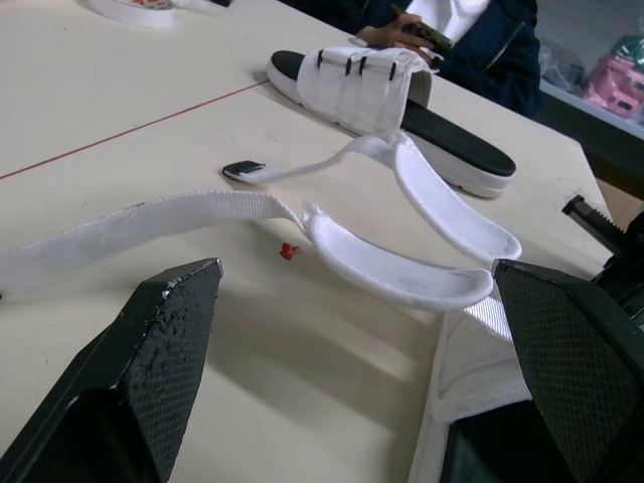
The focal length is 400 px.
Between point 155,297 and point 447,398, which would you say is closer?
point 155,297

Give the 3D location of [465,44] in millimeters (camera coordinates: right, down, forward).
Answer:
(350, -483, 961)

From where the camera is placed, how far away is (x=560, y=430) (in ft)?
0.237

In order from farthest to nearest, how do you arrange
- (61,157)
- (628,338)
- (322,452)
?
1. (61,157)
2. (322,452)
3. (628,338)

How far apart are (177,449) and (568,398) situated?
7.2 cm

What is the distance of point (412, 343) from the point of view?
0.198m

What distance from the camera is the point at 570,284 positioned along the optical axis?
0.075 m

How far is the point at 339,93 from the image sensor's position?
0.358m

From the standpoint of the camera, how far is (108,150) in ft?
0.769

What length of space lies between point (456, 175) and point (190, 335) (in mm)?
325

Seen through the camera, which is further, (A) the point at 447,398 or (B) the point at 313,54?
(B) the point at 313,54

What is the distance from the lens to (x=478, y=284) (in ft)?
0.455

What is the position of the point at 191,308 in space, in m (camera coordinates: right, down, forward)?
(-0.027, 0.014, 0.080)

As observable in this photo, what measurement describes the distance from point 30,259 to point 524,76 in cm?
105.9

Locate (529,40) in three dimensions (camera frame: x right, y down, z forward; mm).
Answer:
(506, -491, 954)

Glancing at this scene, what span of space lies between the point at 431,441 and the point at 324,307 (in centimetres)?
7.6

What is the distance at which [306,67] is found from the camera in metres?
0.364

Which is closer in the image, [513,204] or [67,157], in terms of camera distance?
[67,157]

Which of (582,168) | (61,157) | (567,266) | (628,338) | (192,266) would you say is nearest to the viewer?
(628,338)

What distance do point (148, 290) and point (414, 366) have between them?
147 mm

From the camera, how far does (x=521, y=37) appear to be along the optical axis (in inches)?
37.47

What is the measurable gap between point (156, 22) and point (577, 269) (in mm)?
484

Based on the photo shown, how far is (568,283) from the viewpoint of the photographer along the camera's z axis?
0.248ft
